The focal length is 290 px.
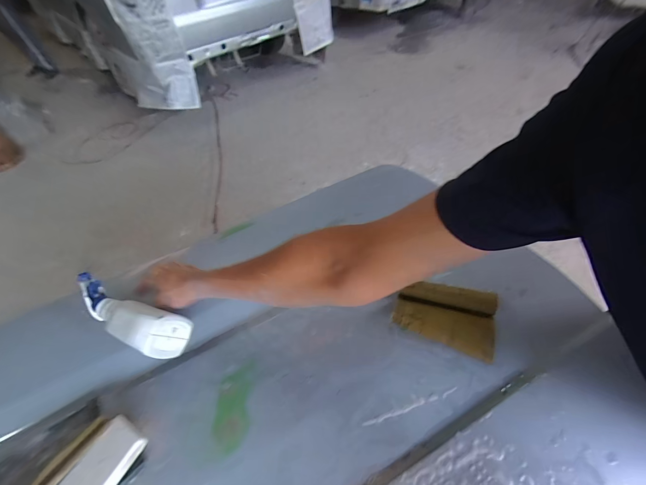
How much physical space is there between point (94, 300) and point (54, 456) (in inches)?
8.71

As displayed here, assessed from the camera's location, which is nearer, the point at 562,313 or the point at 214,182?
the point at 562,313

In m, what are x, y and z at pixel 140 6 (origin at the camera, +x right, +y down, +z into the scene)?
(-1.030, -1.329, 1.637)

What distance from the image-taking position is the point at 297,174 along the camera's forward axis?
1.879m

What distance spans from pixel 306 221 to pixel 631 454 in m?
0.679

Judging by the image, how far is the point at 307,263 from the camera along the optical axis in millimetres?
312

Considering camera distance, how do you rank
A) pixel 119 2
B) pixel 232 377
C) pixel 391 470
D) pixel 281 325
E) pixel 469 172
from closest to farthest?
pixel 469 172 → pixel 391 470 → pixel 232 377 → pixel 281 325 → pixel 119 2

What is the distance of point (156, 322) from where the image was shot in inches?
15.90

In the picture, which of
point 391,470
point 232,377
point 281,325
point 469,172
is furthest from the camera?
point 281,325

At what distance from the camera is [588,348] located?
1.334ft

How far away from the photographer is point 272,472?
0.344 m

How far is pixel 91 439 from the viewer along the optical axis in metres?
0.373

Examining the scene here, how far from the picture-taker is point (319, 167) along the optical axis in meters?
1.892

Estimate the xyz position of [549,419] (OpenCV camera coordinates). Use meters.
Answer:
(0.279, 0.218, 0.358)

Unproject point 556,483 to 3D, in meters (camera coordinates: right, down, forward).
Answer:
(0.261, 0.270, 0.325)

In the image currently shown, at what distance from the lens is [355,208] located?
0.778m

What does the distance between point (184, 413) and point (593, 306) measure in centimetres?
61.0

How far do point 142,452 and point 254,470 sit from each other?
0.148m

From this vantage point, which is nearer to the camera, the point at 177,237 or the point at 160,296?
the point at 160,296

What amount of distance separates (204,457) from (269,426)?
8.5cm

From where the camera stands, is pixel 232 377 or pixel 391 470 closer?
pixel 391 470

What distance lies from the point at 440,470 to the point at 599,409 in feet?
0.725

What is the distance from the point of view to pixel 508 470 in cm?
33.2
